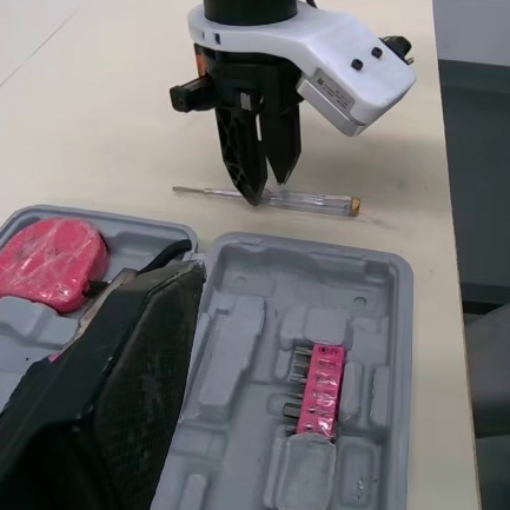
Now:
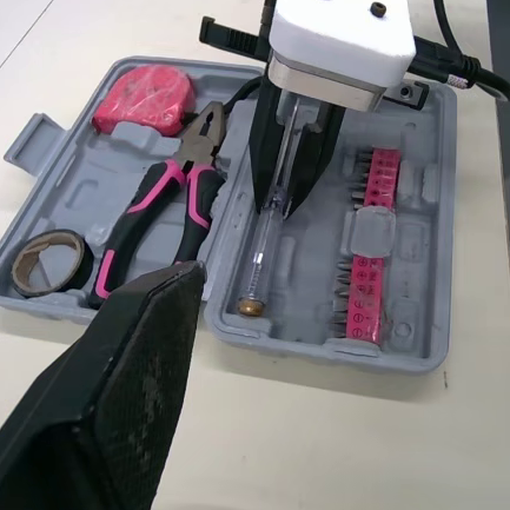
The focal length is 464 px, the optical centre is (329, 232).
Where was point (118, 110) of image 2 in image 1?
[5, 279]
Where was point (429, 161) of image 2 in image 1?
[380, 364]
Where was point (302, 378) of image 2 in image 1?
out of view
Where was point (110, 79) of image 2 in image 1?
[3, 235]
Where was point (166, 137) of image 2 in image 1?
[62, 316]
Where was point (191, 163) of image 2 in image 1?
hidden
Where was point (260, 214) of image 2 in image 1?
hidden
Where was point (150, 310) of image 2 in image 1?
on the gripper
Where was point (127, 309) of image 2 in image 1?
on the gripper
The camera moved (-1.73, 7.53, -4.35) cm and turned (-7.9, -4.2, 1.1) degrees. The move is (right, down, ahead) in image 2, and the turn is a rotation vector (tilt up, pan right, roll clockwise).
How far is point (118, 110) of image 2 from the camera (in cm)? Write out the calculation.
Match in image 1: (5, 279)
Lens distortion: too large to triangulate
Estimated depth ≈ 30.6 cm
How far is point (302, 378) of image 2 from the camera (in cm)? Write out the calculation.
Match in image 1: out of view, so can't triangulate
Estimated depth ≈ 22.4 cm
